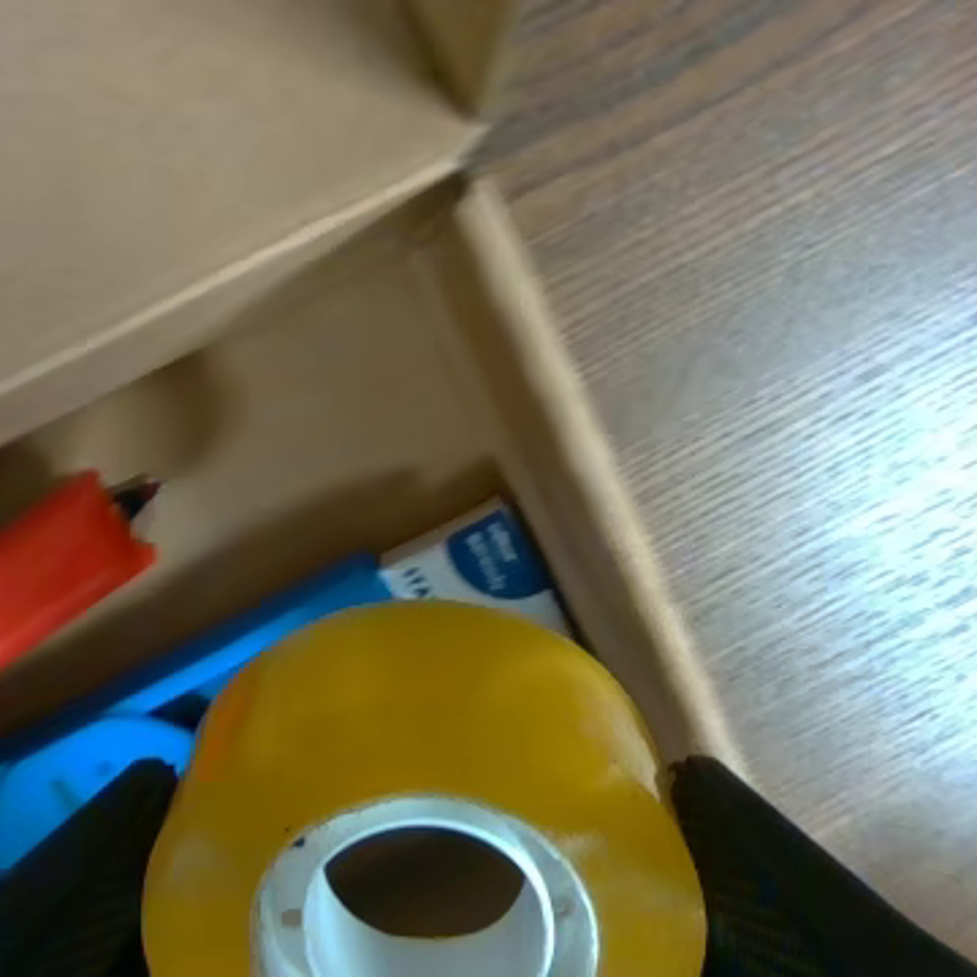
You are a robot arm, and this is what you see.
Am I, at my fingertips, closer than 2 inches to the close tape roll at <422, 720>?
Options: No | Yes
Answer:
Yes
